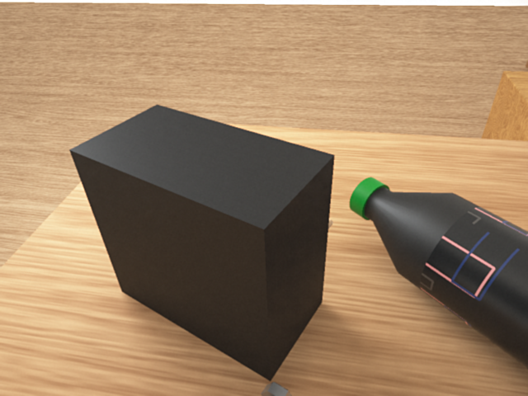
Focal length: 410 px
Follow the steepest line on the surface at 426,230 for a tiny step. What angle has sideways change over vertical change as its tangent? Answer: about 46°
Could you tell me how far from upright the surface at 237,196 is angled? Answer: about 90°
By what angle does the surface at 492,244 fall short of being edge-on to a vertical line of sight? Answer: about 69°
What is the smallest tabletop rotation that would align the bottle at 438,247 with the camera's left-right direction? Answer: about 54°
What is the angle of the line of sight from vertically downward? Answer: about 53°
